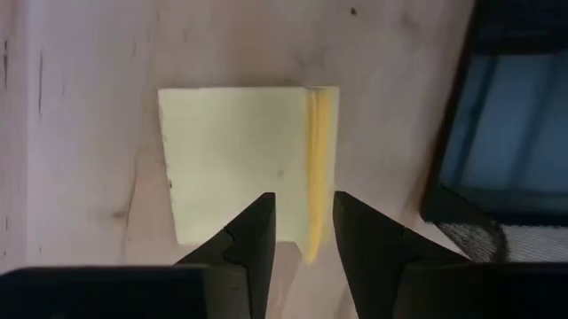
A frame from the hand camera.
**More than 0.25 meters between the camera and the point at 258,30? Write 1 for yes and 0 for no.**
0

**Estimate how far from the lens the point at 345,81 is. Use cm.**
Around 12.7 centimeters.

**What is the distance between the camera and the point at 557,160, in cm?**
I'd say 14.9 centimeters.

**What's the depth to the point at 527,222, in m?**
Depth: 0.161 meters.

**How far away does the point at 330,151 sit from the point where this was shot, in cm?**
I'd say 13.7 centimeters.

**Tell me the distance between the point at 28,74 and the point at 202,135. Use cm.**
Just about 7.0 centimeters.

